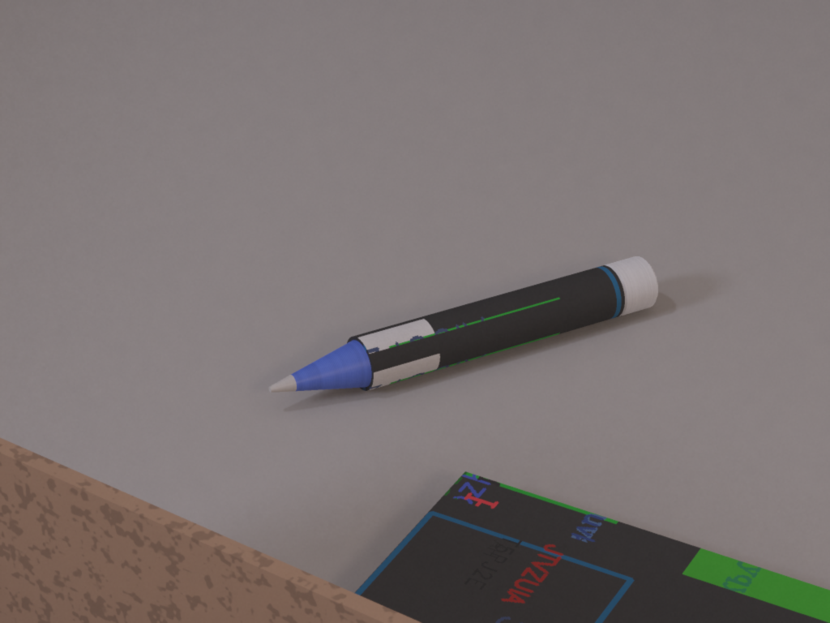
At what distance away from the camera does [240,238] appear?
0.862m

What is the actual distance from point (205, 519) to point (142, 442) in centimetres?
4.5

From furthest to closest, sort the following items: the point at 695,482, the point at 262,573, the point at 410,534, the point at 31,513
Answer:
the point at 695,482 > the point at 410,534 > the point at 31,513 > the point at 262,573

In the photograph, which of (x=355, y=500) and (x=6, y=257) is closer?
(x=355, y=500)

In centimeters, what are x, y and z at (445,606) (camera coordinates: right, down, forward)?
(0.8, 8.1, 66.5)

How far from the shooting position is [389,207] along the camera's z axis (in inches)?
34.86

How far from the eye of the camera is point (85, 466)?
0.740m

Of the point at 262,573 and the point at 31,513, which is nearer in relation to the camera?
the point at 262,573

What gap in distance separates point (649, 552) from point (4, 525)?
0.217 m

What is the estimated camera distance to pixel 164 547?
51.4cm

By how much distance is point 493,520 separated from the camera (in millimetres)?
700

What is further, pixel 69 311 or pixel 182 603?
pixel 69 311

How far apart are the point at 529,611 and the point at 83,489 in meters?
0.182

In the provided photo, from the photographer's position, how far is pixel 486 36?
1.014 meters

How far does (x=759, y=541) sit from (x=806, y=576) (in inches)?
0.80

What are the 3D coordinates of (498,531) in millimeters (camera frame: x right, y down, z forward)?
(24, 63, 696)

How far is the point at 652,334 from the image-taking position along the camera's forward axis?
0.815 metres

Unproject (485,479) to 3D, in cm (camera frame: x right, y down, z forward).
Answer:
(2.1, 5.0, 71.8)

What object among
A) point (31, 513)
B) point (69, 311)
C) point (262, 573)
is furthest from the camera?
point (69, 311)

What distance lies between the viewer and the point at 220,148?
92.2 centimetres

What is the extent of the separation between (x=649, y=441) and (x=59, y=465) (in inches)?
10.87

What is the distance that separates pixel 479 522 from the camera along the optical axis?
699 millimetres

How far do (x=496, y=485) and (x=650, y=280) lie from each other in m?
0.132
